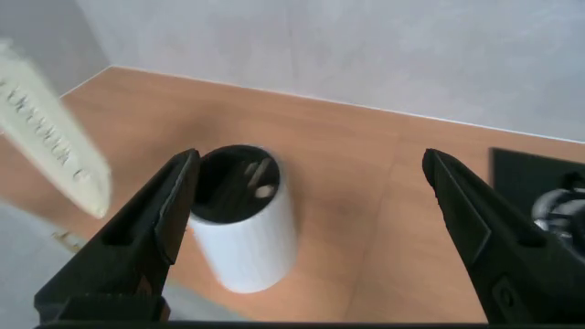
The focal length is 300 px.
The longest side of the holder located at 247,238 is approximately 244 mm.
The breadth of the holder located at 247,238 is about 143 mm.
